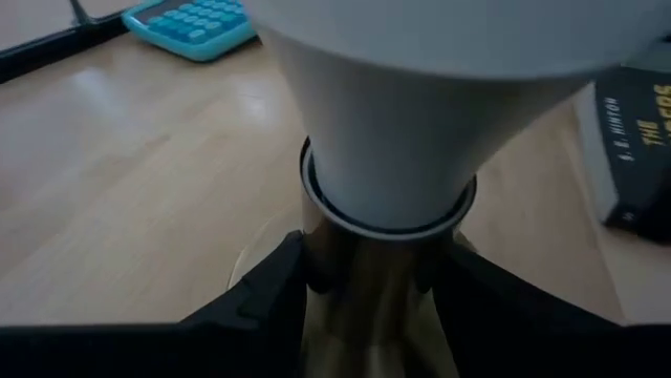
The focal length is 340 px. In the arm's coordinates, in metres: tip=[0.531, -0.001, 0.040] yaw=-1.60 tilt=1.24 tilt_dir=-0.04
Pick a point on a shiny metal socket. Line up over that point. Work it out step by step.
Shiny metal socket: at (366, 284)
Where the gripper would land: (362, 318)
Error right in the picture: about -0.004 m
Error up in the picture: about -0.023 m (measured parallel to the ground, though from here the point appears above the landing spot)
Picture right, in the arm's axes = (cos(yaw), sin(yaw)) = (cos(-1.60), sin(-1.60)) = (-0.029, -1.000)
Picture up, in the arm's axes = (-sin(yaw), cos(yaw)) = (1.000, -0.029)
Move = error right * picture right + error up * picture up = -0.004 * (-0.029, -1.000) + (-0.023) * (1.000, -0.029) = (-0.023, 0.005) m
New position = tip + move = (0.531, -0.001) + (-0.023, 0.005) = (0.508, 0.004) m
Length of the move = sqrt((-0.023)^2 + 0.005^2) = 0.024 m
Lined up already (within 0.02 m)? 0.024 >= 0.02, so no
